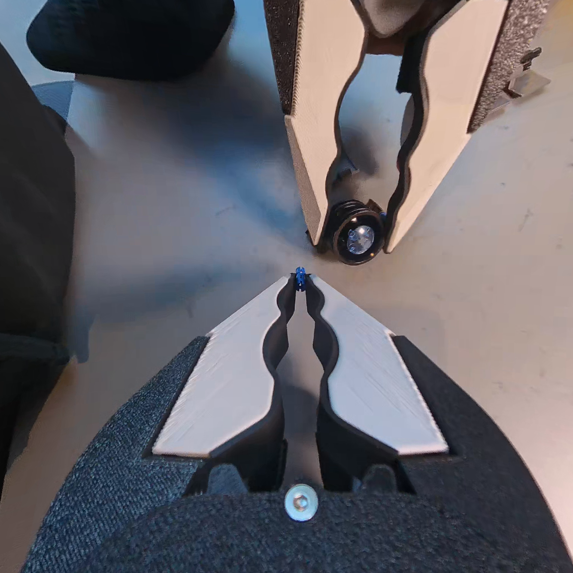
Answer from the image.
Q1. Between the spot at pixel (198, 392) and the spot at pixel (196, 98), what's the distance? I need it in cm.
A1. roughly 25.8 cm

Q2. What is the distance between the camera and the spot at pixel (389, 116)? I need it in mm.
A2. roughly 218 mm

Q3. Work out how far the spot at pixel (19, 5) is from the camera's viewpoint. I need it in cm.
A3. roughly 151.2 cm

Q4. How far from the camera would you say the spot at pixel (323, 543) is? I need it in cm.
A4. roughly 4.4 cm

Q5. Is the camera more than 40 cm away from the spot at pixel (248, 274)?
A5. no

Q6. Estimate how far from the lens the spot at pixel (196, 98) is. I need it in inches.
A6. roughly 10.2 in

